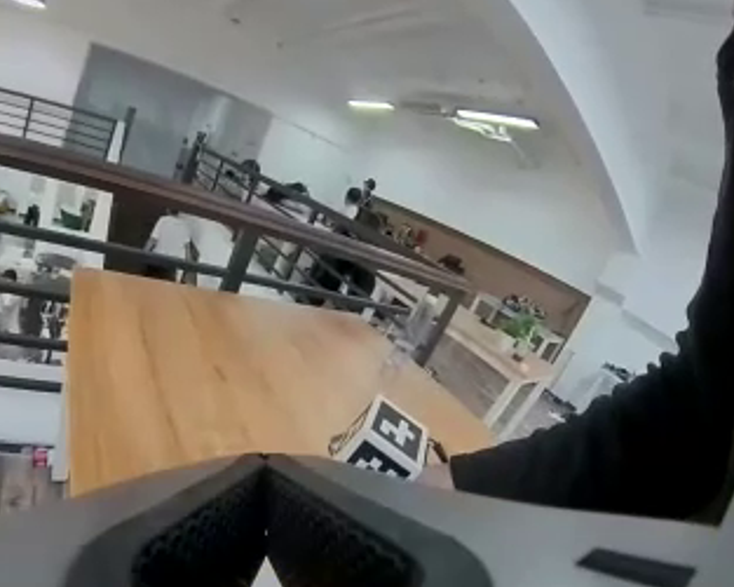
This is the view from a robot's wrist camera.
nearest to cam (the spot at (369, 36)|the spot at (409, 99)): the spot at (369, 36)
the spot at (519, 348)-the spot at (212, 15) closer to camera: the spot at (519, 348)
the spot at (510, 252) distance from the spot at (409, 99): 3.00 m
